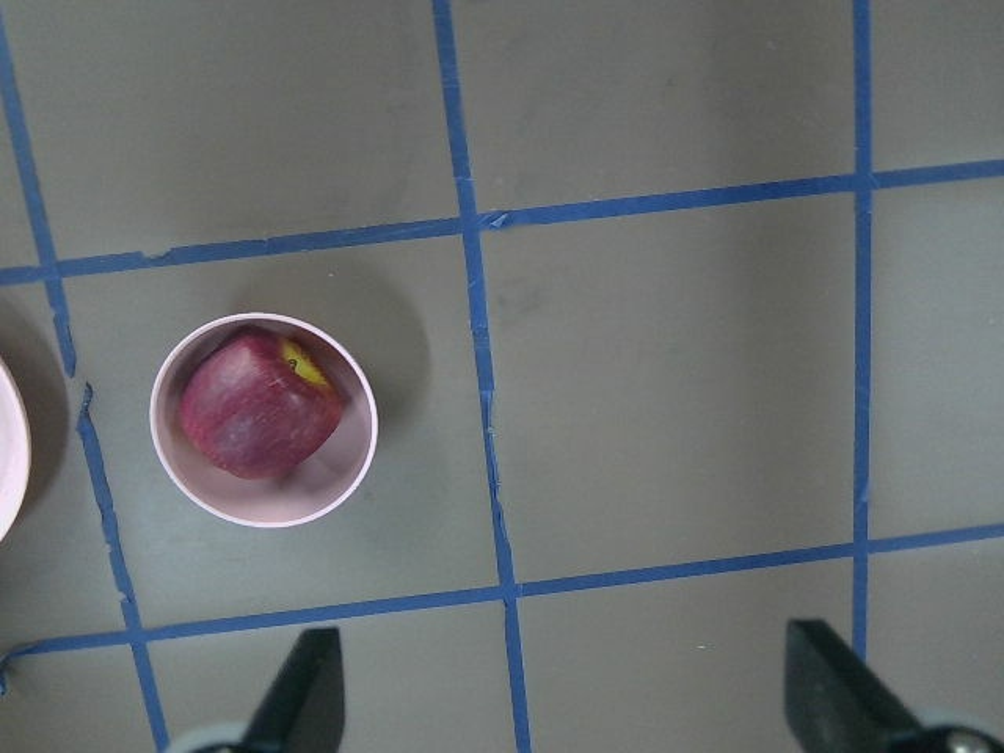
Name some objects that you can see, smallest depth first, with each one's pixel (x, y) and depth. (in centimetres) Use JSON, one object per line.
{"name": "red apple", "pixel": [258, 407], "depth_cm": 36.6}
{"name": "pink bowl", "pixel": [317, 487], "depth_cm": 41.3}
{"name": "pink bowl", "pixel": [14, 430], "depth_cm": 41.8}

